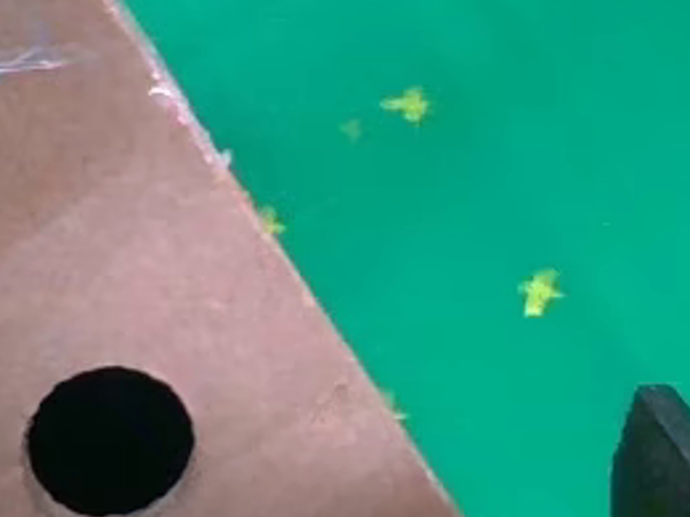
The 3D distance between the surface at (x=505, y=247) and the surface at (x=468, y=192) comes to 2.5 centimetres.
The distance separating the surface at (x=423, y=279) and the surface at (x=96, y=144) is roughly 28.9 centimetres.
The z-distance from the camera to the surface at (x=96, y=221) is 12.7 centimetres.
